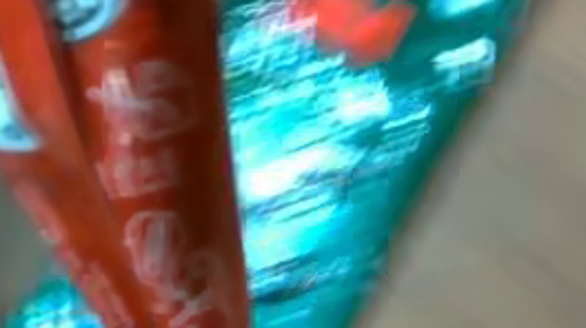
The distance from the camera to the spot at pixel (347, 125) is 0.321m.
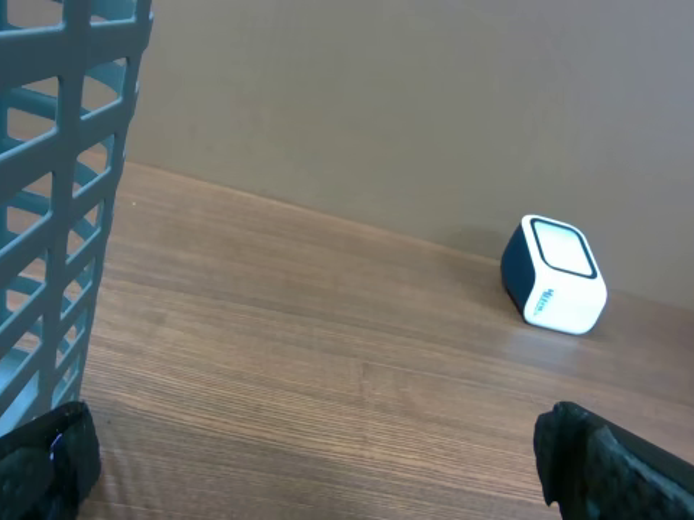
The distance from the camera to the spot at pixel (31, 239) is 0.110m.
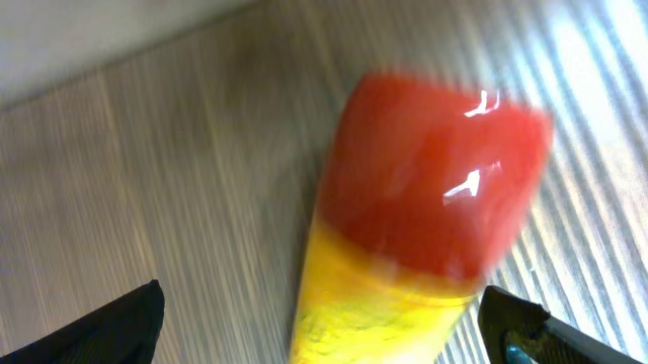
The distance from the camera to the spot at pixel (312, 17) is 0.170m.
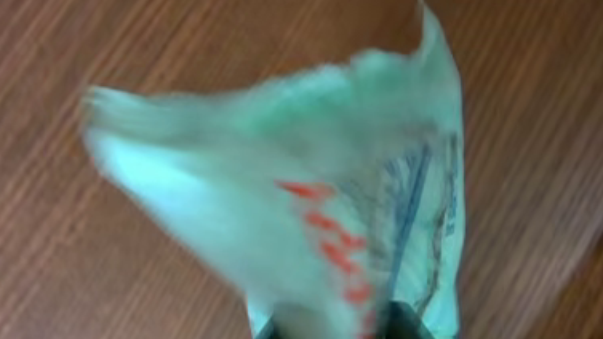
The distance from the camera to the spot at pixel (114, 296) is 0.165m.
